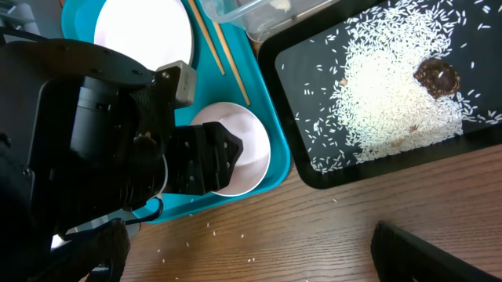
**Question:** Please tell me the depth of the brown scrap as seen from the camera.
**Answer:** About 26.6 cm.

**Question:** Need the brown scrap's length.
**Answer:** About 4.6 cm.

